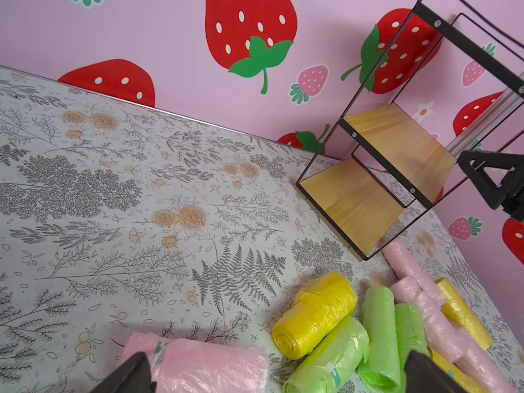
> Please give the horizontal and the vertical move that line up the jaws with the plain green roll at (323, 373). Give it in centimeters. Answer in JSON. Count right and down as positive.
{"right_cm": 4.8, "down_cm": 22.1}
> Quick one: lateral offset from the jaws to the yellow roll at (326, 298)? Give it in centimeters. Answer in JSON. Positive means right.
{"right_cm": 6.2}
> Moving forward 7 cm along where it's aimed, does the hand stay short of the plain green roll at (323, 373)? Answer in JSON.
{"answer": true}
